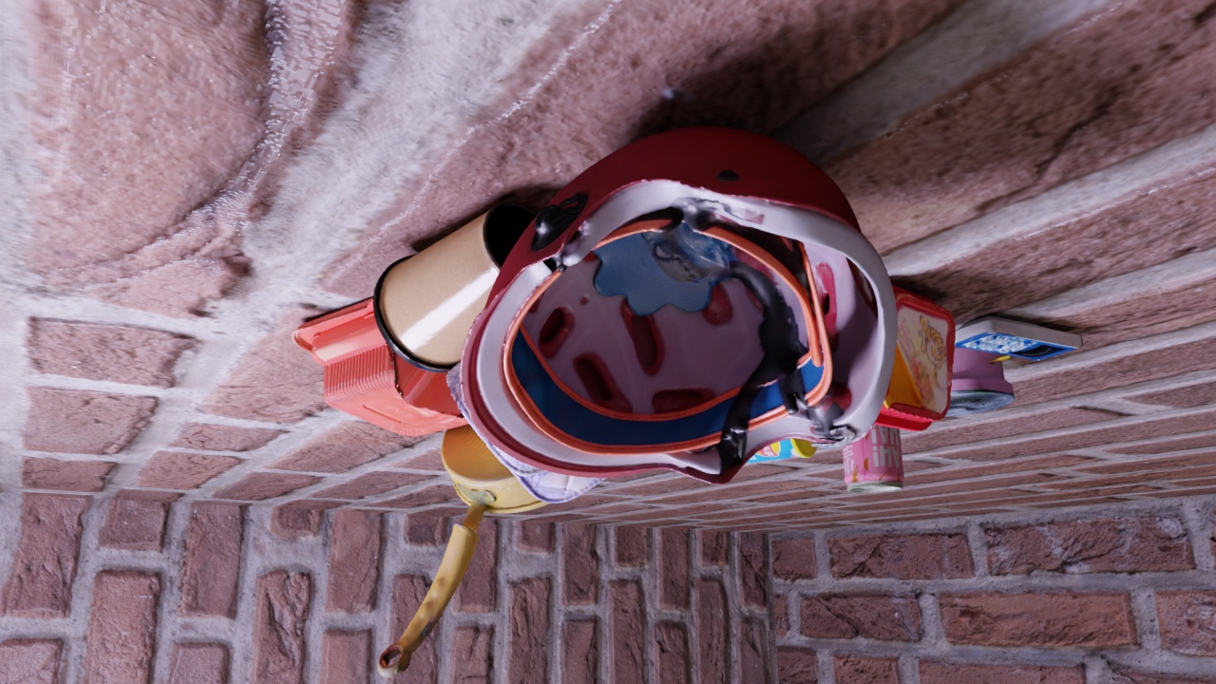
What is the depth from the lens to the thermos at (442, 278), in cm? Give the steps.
Edges: (502, 204), (419, 367)
Actual size across the view ~ 13.0 cm
Apparent size = sqrt((502 - 419)**2 + (367 - 204)**2) = 183 px
Focal length ~ 870 px
Depth = focal length * actual size / apparent size = 870 * 13.0 / 183 = 61.8 cm
